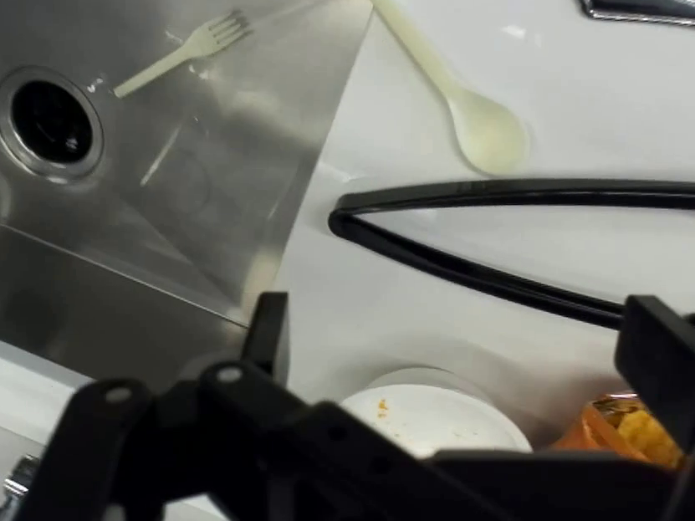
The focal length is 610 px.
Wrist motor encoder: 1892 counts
1. Pick the farther one: the sink at (158, 222) or the table at (635, 114). Reply in plain English.
The sink.
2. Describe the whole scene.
A metal sink with a round drain is on the left, with a pale fork lying in it. On the white counter beside it are a pale spoon, a pair of black tongs, a round white item with orange crumbs on it and an open orange bag of snacks. Black gripper parts cover much of the bottom of the view.
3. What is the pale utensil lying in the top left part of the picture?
A fork
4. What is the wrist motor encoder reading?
1892 counts
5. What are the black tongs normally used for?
They are used for gripping and picking up food.
